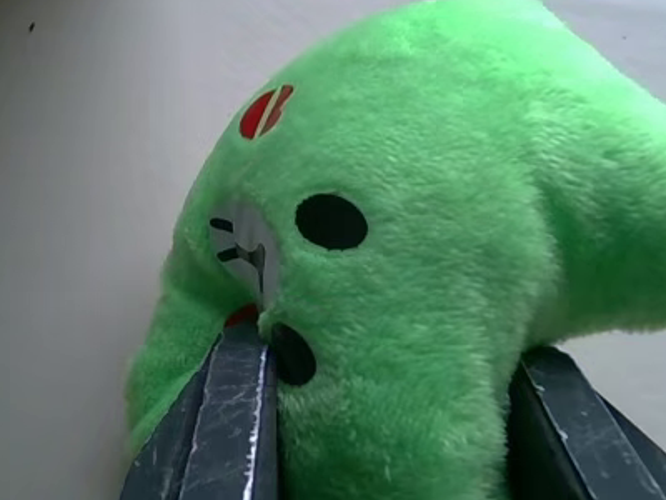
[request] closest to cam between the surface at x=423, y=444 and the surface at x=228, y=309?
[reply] Pretty sure it's the surface at x=423, y=444.
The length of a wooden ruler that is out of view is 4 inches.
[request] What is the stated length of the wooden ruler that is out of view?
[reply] The stated length of the wooden ruler is 4 inches.
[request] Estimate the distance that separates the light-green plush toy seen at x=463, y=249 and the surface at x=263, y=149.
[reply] That's roughly 1.3 inches.
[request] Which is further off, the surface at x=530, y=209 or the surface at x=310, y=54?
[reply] That's the surface at x=310, y=54.
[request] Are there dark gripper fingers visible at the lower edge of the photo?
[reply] Yes, dark gripper fingers are visible at the lower edge.
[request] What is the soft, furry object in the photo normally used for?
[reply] Play, comfort or decoration
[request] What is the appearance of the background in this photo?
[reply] The background is a plain, pale grey or whitish surface.
